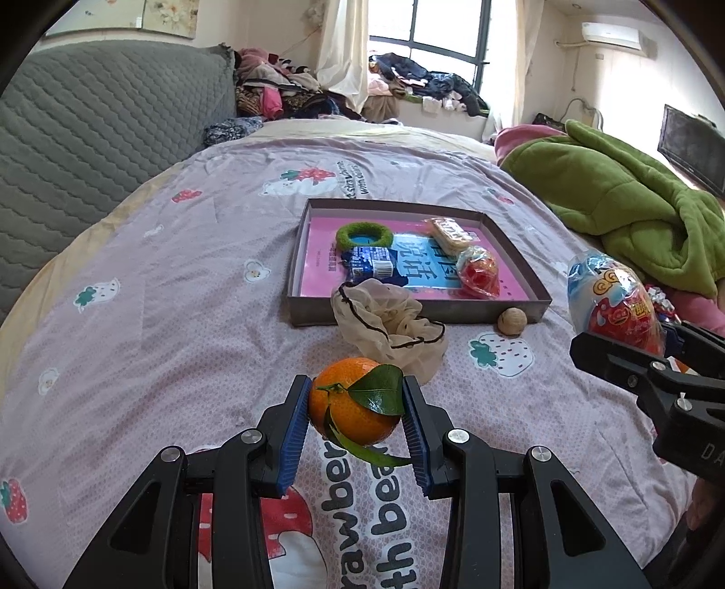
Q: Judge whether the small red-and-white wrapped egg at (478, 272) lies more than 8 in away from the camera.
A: yes
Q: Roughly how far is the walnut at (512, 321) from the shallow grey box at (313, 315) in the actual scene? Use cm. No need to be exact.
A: 20 cm
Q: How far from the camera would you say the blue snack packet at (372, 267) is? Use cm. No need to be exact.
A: 29 cm
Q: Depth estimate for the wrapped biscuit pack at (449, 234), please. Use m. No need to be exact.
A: 0.36 m
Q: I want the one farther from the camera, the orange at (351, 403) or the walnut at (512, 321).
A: the walnut
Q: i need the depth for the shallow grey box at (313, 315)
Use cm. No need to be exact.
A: 26 cm
